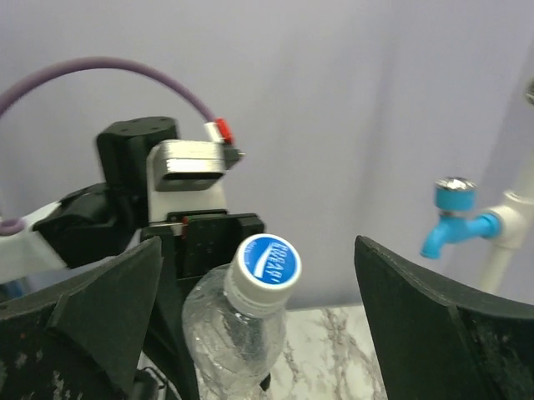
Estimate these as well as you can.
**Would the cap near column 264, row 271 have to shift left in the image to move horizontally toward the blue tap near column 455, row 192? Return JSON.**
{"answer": "no"}

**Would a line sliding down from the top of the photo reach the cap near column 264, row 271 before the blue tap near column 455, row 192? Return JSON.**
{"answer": "no"}

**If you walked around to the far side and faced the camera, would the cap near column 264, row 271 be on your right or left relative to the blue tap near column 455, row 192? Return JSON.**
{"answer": "right"}

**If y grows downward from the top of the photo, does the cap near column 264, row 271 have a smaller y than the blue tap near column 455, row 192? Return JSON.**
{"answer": "no"}

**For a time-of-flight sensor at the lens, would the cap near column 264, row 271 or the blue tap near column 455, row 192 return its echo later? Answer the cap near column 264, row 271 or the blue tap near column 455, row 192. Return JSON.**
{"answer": "the blue tap"}

